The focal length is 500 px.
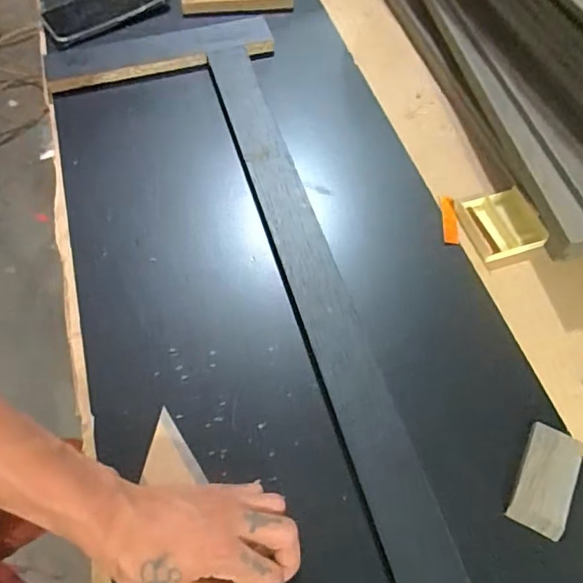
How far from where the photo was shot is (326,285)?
0.476m

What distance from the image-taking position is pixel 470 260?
0.502 m

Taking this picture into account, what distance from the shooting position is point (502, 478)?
1.293ft

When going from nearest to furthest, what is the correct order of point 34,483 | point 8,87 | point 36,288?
point 34,483
point 36,288
point 8,87

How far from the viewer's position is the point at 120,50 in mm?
654

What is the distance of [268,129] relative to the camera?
1.884 feet

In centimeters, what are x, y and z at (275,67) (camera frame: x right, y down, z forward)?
(-2.0, -28.9, 66.1)

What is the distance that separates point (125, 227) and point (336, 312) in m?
0.250

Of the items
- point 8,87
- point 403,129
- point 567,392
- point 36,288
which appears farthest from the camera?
point 8,87

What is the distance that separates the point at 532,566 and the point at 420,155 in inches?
16.78

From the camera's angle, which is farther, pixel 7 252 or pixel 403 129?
pixel 7 252

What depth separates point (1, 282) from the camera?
1.552 meters

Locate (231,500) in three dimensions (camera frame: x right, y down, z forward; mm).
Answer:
(-42, 148, 349)

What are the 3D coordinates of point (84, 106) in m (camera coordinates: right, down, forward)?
(-0.250, -0.223, 0.621)

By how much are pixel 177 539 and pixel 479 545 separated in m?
0.222

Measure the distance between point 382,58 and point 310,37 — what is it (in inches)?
4.03

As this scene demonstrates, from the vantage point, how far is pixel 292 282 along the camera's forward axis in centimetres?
48.0

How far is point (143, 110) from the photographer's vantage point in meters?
0.631

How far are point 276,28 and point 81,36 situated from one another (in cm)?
25.7

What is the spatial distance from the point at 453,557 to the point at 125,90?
2.049 feet

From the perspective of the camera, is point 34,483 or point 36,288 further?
point 36,288

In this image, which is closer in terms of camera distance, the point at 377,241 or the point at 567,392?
the point at 567,392

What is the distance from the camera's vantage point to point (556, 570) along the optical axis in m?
0.359
